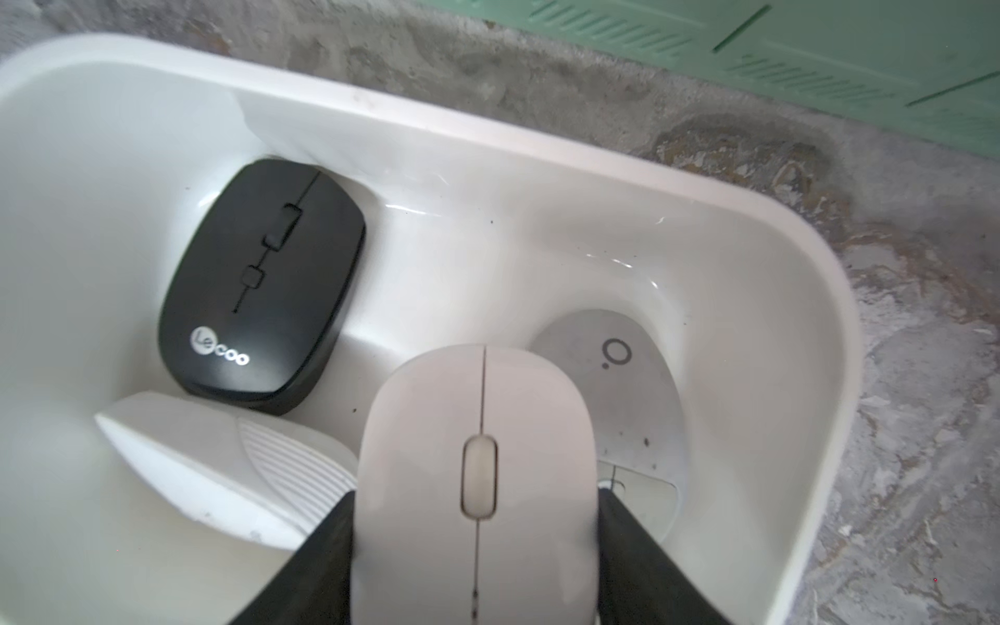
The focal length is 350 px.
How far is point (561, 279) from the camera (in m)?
0.157
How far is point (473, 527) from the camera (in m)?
0.073
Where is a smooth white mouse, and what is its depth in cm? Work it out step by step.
Location: (477, 500)
Edge pixels: (358, 485), (595, 485)
Span in the image = 595 - 358 = 237 px
Physical span ≈ 5.1 cm
Depth = focal length * physical span / span in the image = 350 * 5.1 / 237 = 7.5 cm
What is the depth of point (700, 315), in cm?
15.2
